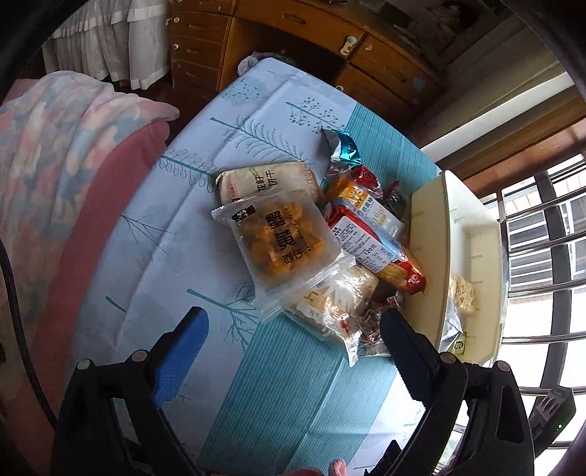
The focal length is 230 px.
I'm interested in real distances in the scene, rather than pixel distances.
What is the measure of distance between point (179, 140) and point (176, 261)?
16.1 centimetres

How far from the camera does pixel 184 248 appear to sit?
8.98 inches

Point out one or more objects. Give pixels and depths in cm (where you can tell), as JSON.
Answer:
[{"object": "bin", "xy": [428, 238], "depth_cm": 28.7}, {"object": "red biscuit box", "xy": [377, 249], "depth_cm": 23.8}, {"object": "beige cracker pack", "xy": [267, 179], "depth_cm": 26.0}, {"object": "white crinkly pack", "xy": [336, 299], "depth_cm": 23.6}, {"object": "floral blanket", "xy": [55, 153]}]

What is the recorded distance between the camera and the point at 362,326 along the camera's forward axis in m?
0.24

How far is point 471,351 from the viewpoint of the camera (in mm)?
317

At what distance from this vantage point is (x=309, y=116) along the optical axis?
321mm

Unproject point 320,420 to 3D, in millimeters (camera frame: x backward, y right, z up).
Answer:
(-235, 39, -229)

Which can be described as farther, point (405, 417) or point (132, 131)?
point (132, 131)

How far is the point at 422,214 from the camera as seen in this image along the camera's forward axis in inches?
12.41

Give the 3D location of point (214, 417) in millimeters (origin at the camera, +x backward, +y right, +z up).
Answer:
(-198, -90, -197)

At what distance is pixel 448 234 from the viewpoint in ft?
0.82

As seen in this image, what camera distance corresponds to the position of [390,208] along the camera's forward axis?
1.017 ft

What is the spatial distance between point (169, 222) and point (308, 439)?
33.1 cm

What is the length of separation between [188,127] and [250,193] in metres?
0.14

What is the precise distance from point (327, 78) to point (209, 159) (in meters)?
0.84

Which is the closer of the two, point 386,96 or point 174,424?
point 174,424

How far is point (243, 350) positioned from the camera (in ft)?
0.75

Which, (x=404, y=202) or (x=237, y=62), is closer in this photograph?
(x=404, y=202)
